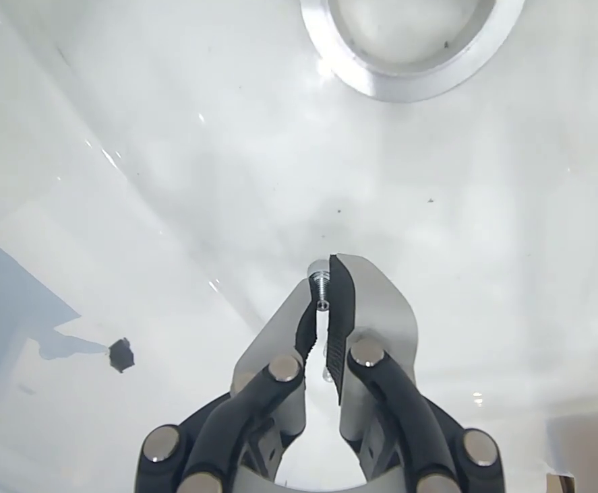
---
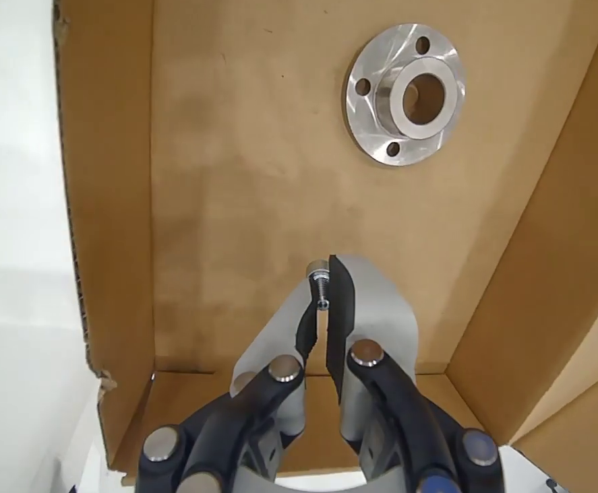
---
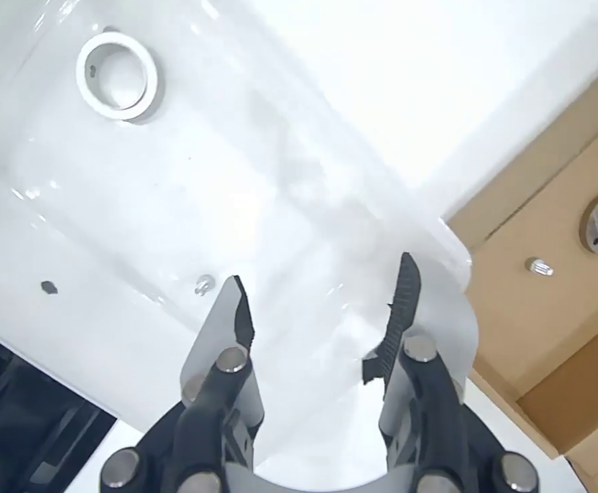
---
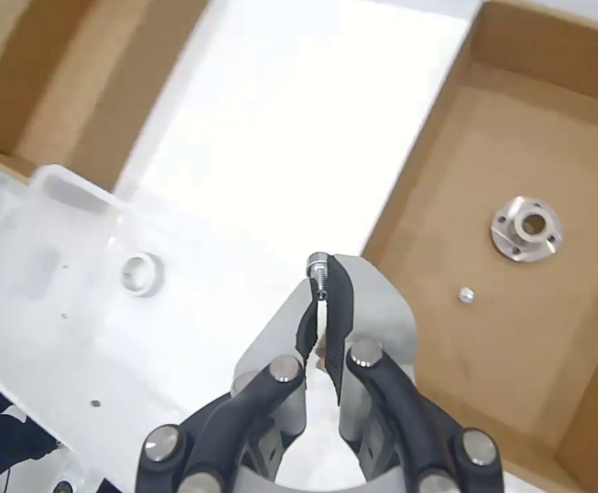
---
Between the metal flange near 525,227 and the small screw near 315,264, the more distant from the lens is the metal flange.
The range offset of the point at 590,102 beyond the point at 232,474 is 20.0 centimetres.
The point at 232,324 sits 34.0 centimetres from the camera.
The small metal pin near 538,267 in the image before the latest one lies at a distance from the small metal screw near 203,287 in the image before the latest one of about 28.6 centimetres.
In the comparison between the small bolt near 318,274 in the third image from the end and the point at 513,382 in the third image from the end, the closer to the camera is the small bolt near 318,274 in the third image from the end.
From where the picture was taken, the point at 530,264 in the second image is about 17.8 centimetres away.
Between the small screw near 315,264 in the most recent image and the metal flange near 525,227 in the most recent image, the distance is 23.8 centimetres.
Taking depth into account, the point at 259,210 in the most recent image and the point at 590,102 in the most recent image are 33.3 centimetres apart.
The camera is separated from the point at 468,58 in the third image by 22.8 centimetres.
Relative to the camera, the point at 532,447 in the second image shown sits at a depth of 17.7 centimetres.
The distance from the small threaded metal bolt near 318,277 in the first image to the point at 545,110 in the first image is 9.2 centimetres.
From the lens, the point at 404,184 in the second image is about 17.1 centimetres away.
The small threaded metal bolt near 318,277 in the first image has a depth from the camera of 12.3 centimetres.
